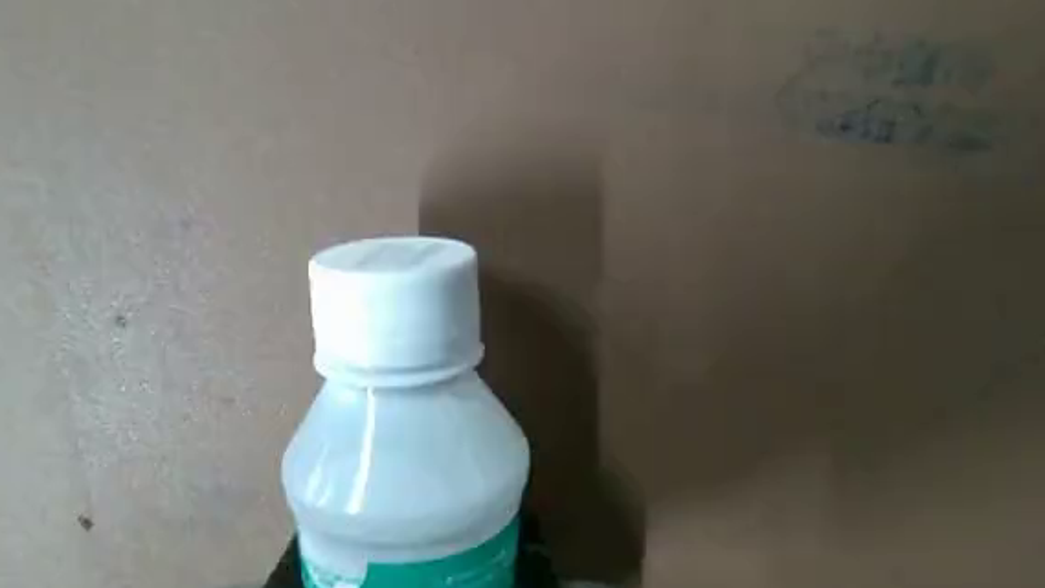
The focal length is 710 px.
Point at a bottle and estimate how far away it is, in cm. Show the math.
Location: (408, 456)
Edges: (283, 484), (524, 484)
Size in the image = 524 - 283 = 241 px
Real size: about 4.1 cm
Depth = focal length * real size / size in the image = 710 * 4.1 / 241 = 12.1 cm
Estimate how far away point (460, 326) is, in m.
0.118
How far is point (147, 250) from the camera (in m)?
0.154
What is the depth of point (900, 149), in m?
0.129
